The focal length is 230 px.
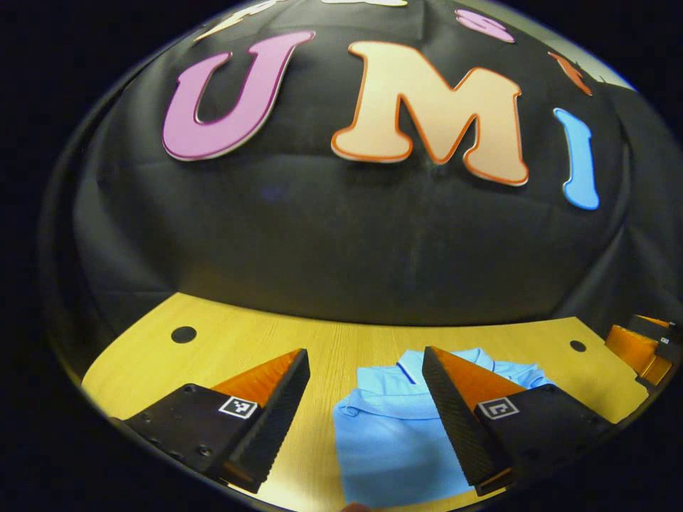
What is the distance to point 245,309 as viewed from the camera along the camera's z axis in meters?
0.40

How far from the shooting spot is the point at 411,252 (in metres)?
0.33

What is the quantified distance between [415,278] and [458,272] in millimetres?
74

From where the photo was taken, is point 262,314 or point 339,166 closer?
point 339,166

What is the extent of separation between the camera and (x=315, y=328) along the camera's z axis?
36.6 cm

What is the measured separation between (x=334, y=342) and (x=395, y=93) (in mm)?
442

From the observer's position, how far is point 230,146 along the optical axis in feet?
0.89

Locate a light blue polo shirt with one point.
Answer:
[391,433]

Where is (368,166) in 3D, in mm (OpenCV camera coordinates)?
(33, -137, 285)

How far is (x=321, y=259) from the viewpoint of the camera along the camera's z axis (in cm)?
34.3

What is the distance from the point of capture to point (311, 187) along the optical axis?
0.30m

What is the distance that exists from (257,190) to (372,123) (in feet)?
0.64

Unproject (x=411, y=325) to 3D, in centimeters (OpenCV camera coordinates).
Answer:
(12.6, 14.5, 38.5)

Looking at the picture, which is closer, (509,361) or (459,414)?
(459,414)

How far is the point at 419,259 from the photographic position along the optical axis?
33.2cm

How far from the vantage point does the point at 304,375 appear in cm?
12.6

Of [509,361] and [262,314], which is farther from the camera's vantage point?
[262,314]

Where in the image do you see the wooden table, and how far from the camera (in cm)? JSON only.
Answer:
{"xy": [228, 341], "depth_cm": 30.7}

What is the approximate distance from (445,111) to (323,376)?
1.524 ft

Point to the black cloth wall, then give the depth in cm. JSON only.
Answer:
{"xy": [370, 242], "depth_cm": 32.7}
